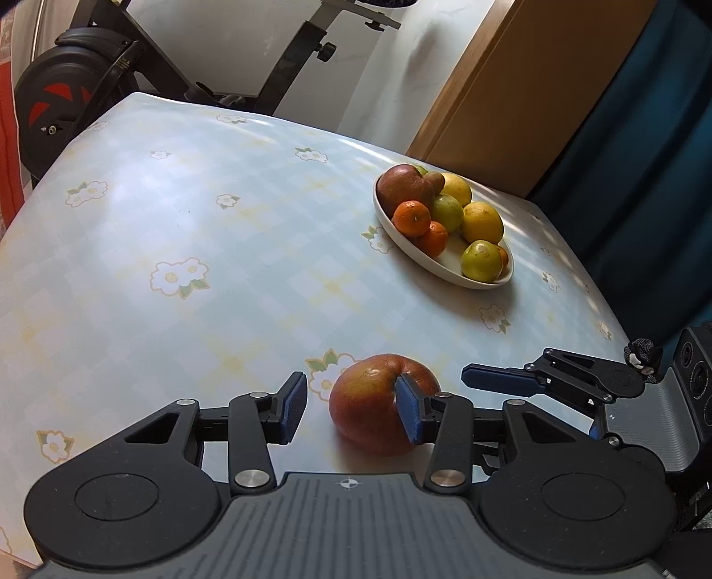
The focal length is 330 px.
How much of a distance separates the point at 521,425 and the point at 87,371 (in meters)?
0.219

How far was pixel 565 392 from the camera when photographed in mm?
184

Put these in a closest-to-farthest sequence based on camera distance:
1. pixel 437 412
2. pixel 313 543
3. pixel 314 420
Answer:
pixel 313 543
pixel 437 412
pixel 314 420

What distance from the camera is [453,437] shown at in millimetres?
76

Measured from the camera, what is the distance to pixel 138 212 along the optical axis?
9.34 inches

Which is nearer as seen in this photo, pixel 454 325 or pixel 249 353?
pixel 249 353

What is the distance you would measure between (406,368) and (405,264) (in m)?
0.175

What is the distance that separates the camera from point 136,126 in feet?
1.030

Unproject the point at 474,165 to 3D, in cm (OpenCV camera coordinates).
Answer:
(25.2, -27.8, 60.9)

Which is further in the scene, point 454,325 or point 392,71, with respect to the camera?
point 392,71

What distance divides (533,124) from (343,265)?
55.6 centimetres

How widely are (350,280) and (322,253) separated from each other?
36 mm

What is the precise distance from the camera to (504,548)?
0.130 feet

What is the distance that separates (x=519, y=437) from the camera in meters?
0.072

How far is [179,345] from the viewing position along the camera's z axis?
0.189 m

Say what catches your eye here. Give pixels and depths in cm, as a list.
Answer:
- white oval bowl [427,261]: 30.6 cm
- table [177,250]: 23.2 cm
- wooden panel [511,89]: 46.9 cm
- red apple [371,414]: 15.8 cm

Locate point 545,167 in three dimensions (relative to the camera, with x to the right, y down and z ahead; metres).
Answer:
(0.450, -0.308, 0.629)

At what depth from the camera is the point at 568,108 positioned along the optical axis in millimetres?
498
